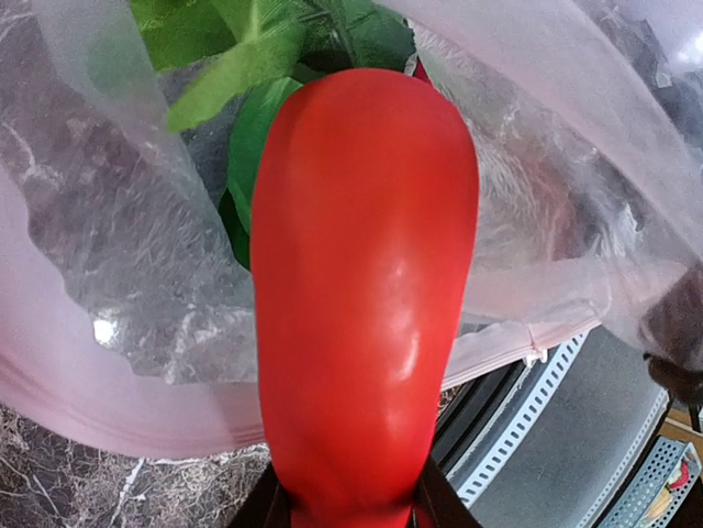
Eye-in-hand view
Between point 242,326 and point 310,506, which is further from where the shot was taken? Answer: Point 242,326
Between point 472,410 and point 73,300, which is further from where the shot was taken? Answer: Point 472,410
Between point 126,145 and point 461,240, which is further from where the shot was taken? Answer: Point 126,145
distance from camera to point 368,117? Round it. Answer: ~5 cm
